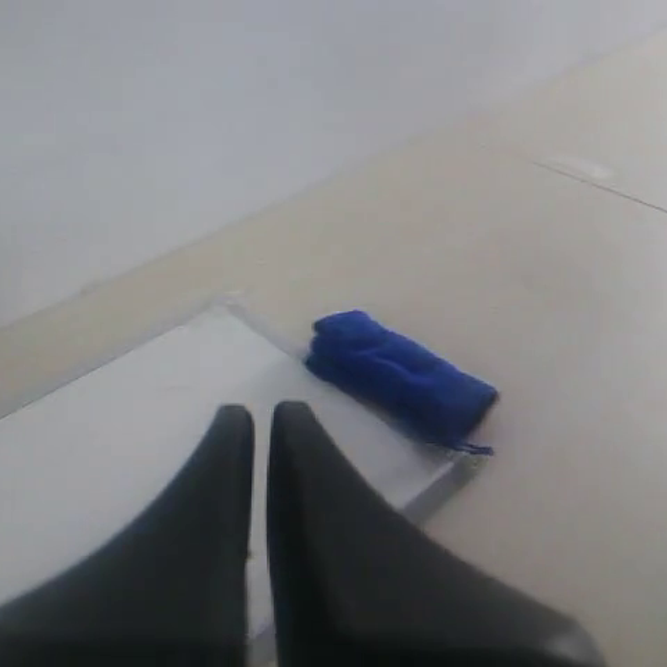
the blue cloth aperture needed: 0.064 metres.
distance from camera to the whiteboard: 0.537 metres.
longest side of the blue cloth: 0.157 metres.
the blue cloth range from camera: 0.559 metres.
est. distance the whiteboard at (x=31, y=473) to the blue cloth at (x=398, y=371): 0.302 metres.
